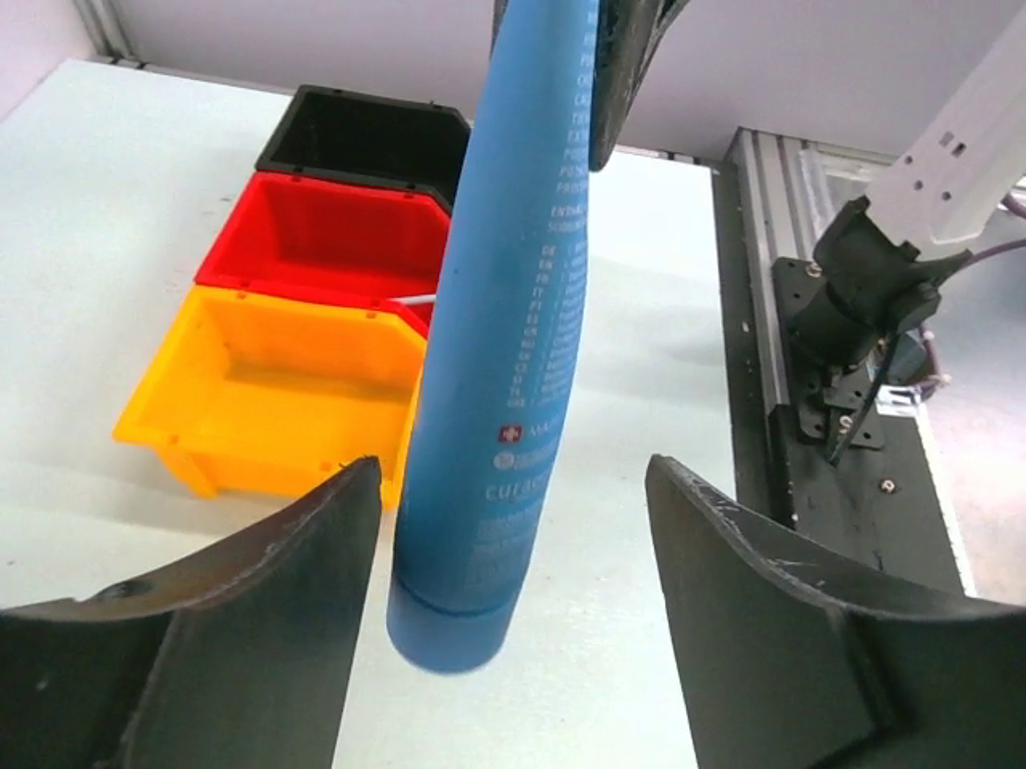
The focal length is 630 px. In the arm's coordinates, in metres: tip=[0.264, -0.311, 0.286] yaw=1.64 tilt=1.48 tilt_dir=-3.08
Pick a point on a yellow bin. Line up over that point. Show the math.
Yellow bin: pixel (265, 391)
Spot straight below the gripper: (510, 463)
Offset right in the image ≈ -0.162 m
Offset up in the image ≈ 0.191 m
Image right, in the arm's axes = (cos(yaw), sin(yaw)) = (cos(1.64), sin(1.64)) = (-0.069, 0.998)
Image up, in the arm's axes = (-sin(yaw), cos(yaw)) = (-0.998, -0.069)
Move = offset right · image right + offset up · image up = -0.162 · (-0.069, 0.998) + 0.191 · (-0.998, -0.069) = (-0.179, -0.175) m
Target = tip + move = (0.264, -0.311) + (-0.179, -0.175) = (0.085, -0.486) m
Length of the move = √((-0.179)² + (-0.175)²) = 0.250 m
Already lined up (within 0.02 m)? 0.250 ≥ 0.02, so no
